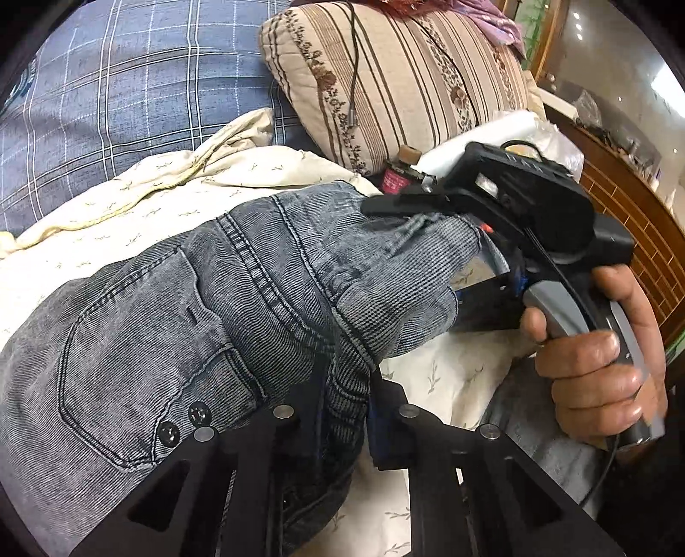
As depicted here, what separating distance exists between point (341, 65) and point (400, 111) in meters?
0.116

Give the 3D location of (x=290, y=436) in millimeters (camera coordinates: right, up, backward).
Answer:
(-16, -42, -68)

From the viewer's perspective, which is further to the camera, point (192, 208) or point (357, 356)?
point (192, 208)

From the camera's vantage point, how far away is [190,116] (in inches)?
10.55

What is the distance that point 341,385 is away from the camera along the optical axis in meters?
0.087

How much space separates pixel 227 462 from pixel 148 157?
0.386 m

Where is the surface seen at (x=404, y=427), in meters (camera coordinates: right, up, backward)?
(0.018, -0.041, -0.069)

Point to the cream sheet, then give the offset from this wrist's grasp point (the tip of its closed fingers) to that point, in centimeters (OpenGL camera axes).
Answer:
(223, 172), offset (-15.0, 18.4, -15.3)

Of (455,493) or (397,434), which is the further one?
(397,434)

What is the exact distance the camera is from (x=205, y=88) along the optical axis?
10.15 inches

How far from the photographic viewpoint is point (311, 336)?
0.108 meters

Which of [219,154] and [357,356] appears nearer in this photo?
[357,356]

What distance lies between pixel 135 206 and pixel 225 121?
18.5 cm

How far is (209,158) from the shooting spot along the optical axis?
0.916 ft

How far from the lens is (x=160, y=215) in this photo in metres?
0.214

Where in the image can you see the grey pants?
[206,300]

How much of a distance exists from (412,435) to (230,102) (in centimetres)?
43.5

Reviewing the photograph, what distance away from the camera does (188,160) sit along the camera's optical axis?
0.268m

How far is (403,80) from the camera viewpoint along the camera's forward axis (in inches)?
11.62

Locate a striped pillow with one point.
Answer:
[407,77]
